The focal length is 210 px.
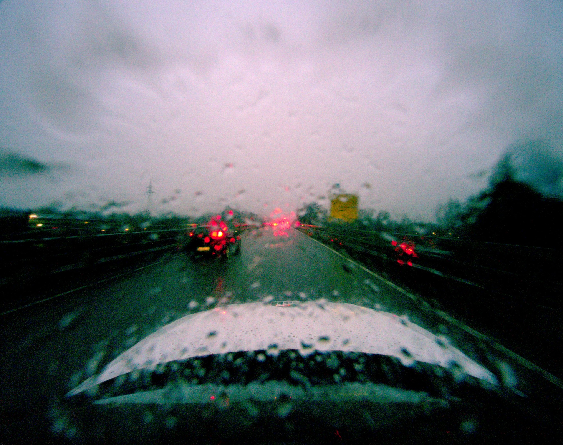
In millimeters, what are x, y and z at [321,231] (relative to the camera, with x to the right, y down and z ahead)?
(3325, 944, 19262)

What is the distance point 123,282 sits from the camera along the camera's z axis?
17.9ft

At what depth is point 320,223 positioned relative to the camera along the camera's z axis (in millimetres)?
19379

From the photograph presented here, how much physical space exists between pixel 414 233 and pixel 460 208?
2321cm

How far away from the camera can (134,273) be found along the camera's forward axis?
6306mm

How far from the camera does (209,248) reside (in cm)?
729

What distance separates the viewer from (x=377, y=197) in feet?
56.6

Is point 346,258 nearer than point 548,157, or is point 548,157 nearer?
point 346,258

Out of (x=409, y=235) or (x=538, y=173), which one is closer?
(x=409, y=235)

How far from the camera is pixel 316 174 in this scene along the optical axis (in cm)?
1912

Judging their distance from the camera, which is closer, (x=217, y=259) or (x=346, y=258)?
(x=217, y=259)

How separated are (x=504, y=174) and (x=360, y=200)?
3339 cm

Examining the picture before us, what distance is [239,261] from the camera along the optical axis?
7779mm

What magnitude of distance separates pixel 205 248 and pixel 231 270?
1403mm

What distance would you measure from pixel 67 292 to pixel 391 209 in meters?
19.5

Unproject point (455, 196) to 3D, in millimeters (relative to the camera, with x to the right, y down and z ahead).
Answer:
(18732, -2638, 23188)

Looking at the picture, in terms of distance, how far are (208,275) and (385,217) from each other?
16372 mm

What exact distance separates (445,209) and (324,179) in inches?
603

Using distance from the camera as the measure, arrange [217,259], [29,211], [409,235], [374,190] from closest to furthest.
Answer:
[409,235]
[217,259]
[374,190]
[29,211]

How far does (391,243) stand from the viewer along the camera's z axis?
23.0 feet

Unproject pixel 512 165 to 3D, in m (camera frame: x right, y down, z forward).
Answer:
(36.65, -8.85, 34.08)

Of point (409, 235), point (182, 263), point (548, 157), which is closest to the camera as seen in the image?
point (409, 235)

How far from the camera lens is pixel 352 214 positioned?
19.0 meters
